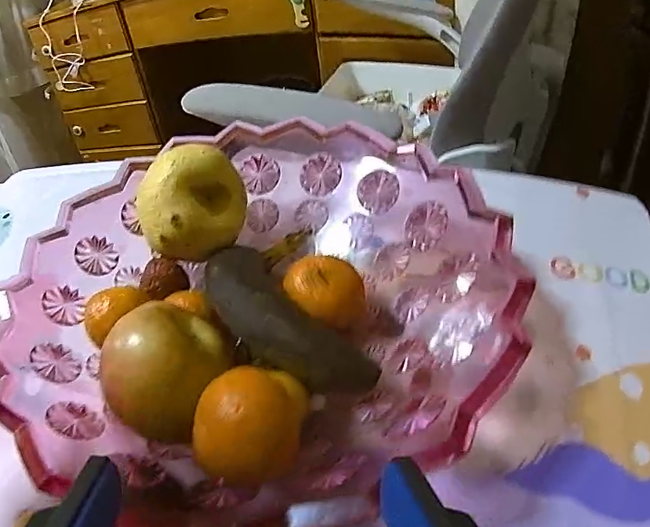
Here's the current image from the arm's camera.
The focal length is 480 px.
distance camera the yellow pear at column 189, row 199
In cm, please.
26.1 cm

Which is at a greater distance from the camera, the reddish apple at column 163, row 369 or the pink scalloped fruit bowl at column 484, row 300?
The pink scalloped fruit bowl

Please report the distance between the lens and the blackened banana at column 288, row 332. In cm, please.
21.4 cm

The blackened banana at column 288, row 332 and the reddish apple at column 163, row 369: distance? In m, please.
0.060 m

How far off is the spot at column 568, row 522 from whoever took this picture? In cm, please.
18.5 cm

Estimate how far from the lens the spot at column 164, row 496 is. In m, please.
0.156 m

